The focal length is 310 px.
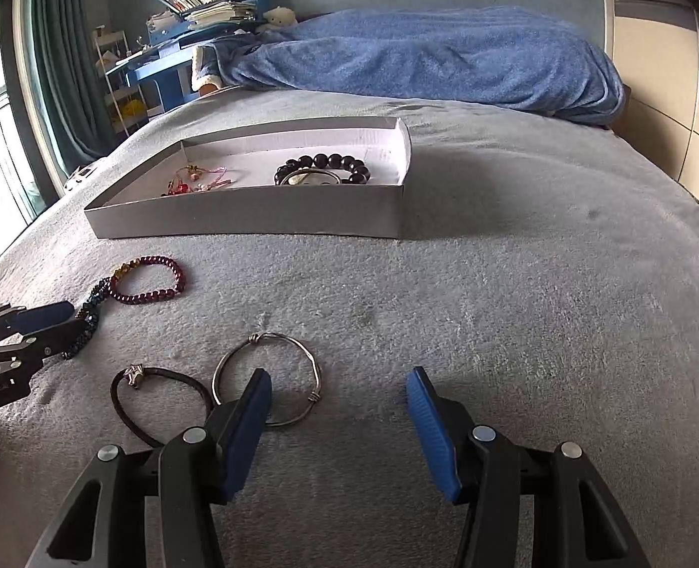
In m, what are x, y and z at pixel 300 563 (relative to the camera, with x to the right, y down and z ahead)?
(-0.015, 0.091, 0.068)

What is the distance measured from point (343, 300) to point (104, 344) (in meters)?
0.147

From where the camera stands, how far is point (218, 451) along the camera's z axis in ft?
0.215

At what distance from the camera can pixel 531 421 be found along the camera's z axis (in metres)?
0.102

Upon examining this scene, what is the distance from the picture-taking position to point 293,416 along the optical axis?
0.112 metres

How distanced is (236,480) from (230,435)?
0.013 meters

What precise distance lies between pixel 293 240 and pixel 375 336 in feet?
0.304

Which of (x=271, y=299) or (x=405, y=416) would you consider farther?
(x=271, y=299)

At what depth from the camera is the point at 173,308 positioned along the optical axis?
15.8 centimetres

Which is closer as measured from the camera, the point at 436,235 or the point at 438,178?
the point at 436,235

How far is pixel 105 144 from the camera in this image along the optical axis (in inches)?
54.69

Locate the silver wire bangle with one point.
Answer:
(314,397)

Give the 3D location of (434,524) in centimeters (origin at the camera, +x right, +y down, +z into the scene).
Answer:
(3.0, 8.0, 7.7)

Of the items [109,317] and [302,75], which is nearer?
[109,317]

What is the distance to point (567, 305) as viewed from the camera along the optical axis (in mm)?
146

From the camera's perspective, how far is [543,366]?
0.120m

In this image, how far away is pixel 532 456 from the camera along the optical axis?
0.215 feet

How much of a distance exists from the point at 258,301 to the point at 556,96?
2.917 ft
